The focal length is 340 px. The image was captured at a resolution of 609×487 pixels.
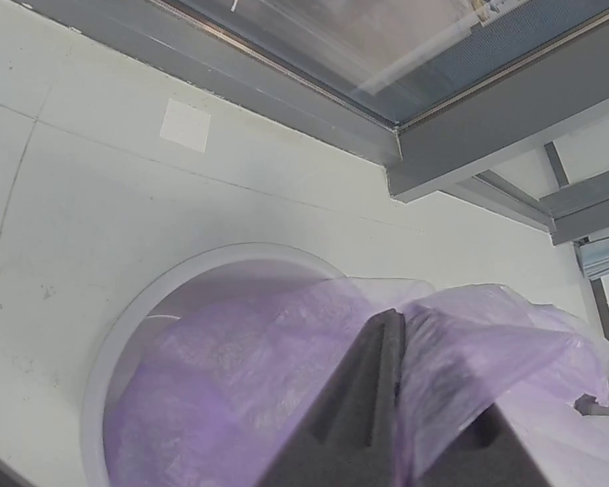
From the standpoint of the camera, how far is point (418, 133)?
2.249 feet

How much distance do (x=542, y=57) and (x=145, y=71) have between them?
68.1 centimetres

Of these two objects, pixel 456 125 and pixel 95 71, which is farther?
pixel 456 125

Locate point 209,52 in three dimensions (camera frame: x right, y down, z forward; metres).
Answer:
(-0.154, -0.269, 0.464)

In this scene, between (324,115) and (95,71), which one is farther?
(324,115)

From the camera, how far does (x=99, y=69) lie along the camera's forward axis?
413 millimetres

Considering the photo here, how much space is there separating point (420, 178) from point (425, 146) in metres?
0.071

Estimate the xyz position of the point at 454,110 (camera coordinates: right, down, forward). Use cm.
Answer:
(30.2, -26.3, 61.8)

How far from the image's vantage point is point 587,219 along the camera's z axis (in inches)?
58.71

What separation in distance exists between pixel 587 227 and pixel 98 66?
211.1 centimetres

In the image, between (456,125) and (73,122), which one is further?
(456,125)

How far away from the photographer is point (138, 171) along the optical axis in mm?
437

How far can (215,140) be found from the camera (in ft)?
1.741

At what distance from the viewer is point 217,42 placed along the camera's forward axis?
18.42 inches

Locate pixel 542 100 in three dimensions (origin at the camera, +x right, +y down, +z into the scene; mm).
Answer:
(419, -237, 479)

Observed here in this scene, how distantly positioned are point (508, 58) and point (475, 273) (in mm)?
645

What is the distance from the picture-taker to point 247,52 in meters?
0.495

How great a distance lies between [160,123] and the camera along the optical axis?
1.547 ft

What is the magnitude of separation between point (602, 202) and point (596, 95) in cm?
148.0

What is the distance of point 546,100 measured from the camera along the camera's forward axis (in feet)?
1.548

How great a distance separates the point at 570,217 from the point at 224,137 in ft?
6.178
